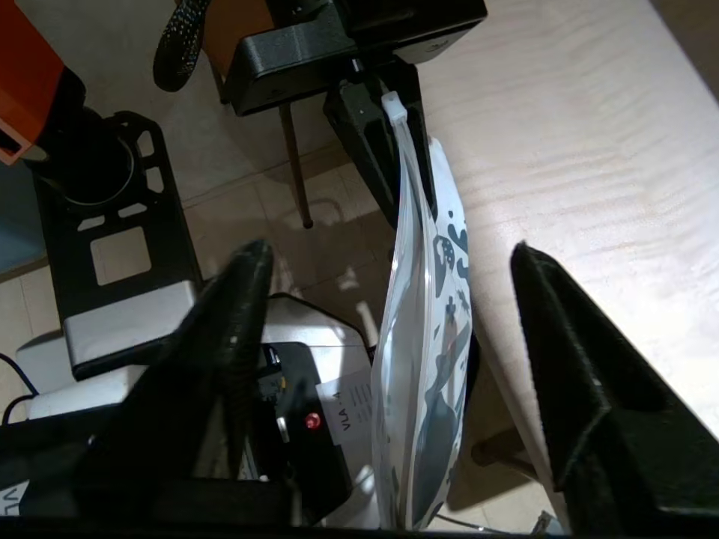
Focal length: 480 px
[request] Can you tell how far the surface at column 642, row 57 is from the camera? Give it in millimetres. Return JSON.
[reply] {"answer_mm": 361}
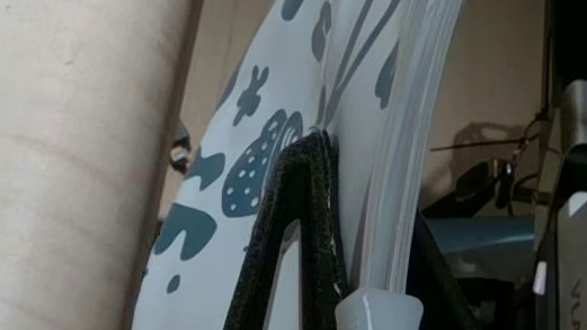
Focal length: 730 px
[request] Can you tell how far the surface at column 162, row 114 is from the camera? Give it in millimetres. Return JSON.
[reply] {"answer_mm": 283}
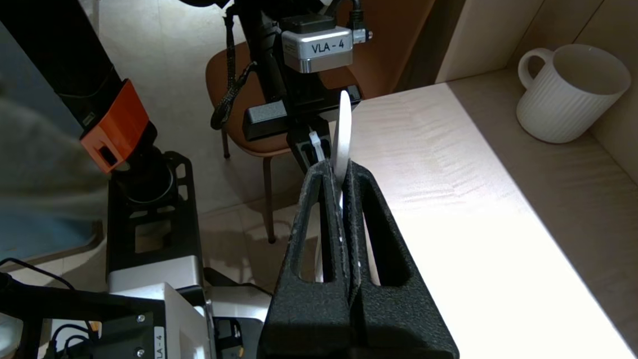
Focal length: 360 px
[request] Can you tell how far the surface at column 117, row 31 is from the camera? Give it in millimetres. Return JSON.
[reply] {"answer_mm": 1858}
